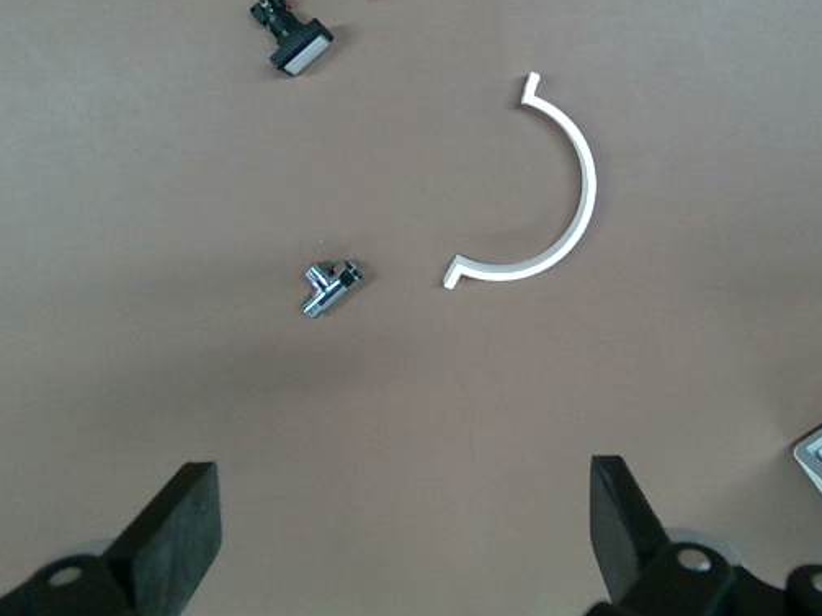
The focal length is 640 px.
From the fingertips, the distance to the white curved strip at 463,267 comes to 38 centimeters.
